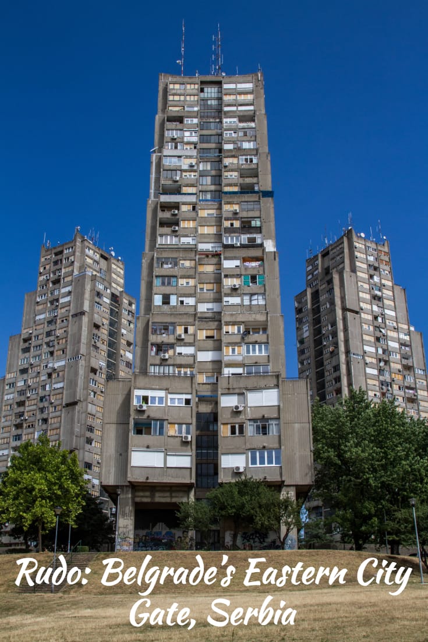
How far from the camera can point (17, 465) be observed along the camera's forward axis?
202ft

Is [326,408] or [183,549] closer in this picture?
[183,549]

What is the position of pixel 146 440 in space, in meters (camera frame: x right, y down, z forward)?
(-6.22, 10.96, 60.78)

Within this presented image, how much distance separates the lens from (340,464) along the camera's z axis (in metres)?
60.8

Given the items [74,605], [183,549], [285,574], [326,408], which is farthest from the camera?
[326,408]

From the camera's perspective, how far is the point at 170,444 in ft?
201

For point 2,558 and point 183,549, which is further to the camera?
point 183,549

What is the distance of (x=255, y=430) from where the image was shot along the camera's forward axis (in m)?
61.4

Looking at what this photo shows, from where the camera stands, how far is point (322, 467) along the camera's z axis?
63.3 metres

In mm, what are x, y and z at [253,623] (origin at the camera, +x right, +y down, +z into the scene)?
(1366, 10590, 23109)

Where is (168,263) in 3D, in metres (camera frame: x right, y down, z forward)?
(-5.34, -6.81, 77.62)

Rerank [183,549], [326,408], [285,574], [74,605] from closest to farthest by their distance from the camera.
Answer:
1. [74,605]
2. [285,574]
3. [183,549]
4. [326,408]

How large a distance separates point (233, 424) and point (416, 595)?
33.3 m

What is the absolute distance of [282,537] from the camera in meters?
57.9

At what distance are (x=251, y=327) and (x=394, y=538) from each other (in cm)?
2819

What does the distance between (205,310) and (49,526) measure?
1173 inches

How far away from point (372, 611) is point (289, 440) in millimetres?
36452

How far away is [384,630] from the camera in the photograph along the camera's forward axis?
67.7ft

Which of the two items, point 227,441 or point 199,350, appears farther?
point 199,350

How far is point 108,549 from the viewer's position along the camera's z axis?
2992 inches

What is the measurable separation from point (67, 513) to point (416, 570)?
103 ft

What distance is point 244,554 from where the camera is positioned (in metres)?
46.2

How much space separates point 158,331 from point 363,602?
4864 cm
